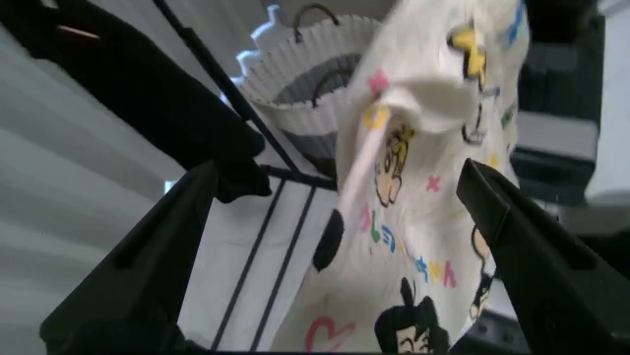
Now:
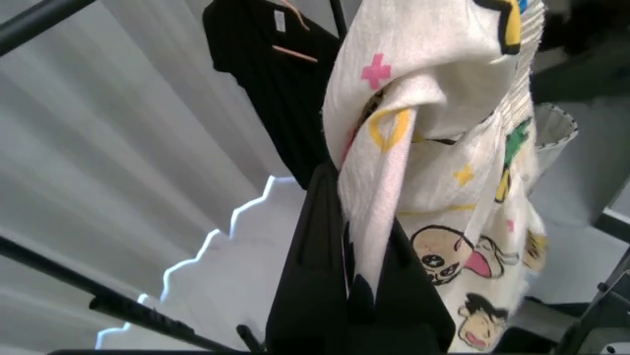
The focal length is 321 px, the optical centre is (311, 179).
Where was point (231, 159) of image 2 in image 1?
[107, 177]
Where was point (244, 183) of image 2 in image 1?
[135, 198]
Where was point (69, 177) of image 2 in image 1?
out of view
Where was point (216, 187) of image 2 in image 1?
[102, 214]
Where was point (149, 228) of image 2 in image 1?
[33, 288]
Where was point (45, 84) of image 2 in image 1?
out of view
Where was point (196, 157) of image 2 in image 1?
[60, 189]
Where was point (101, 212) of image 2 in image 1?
out of view
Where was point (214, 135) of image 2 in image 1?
[73, 158]
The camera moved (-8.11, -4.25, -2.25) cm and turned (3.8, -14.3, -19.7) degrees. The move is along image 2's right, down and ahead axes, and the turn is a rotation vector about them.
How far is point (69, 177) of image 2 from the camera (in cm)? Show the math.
In image 1: out of view, so can't triangulate
Depth by eye ≈ 102.3 cm
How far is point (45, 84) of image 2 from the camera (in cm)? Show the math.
In image 1: out of view, so can't triangulate
Depth by eye ≈ 88.1 cm
